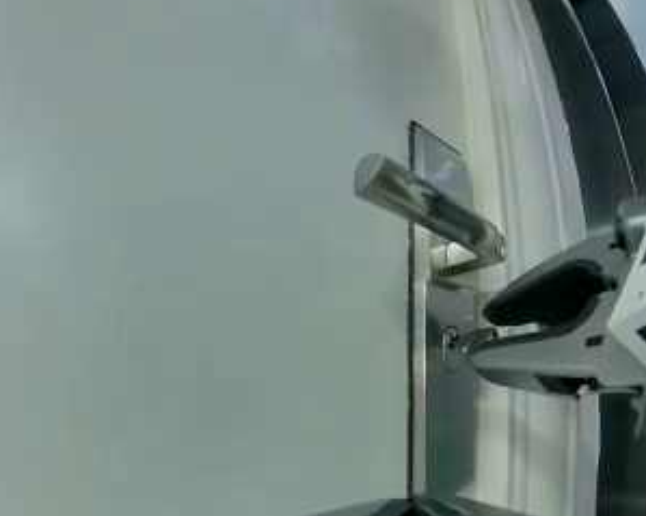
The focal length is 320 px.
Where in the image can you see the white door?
[37,266]

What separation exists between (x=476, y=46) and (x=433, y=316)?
0.378 metres

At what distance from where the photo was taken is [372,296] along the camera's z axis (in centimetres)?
22.0

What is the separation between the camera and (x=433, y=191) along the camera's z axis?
0.576ft

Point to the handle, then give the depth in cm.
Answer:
(424,201), 17.3 cm

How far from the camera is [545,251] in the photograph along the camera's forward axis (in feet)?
0.947

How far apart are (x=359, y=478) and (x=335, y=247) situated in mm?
150

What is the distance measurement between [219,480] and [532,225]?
342 mm

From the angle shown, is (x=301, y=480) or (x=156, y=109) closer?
(x=301, y=480)

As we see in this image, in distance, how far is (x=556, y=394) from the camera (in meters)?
0.132

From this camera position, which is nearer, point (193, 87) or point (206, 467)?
point (206, 467)

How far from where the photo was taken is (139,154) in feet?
0.573

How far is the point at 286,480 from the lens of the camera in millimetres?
155

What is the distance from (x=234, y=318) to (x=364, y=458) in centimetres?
11.7

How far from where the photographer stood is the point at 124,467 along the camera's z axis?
12.6cm

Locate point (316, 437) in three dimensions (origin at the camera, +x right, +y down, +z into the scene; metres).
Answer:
(-0.008, 0.102, 0.171)

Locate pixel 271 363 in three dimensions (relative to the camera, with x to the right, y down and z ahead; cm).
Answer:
(-3.0, 5.6, 17.5)

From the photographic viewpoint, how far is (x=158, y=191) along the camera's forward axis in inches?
6.88

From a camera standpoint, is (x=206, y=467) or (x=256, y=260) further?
(x=256, y=260)
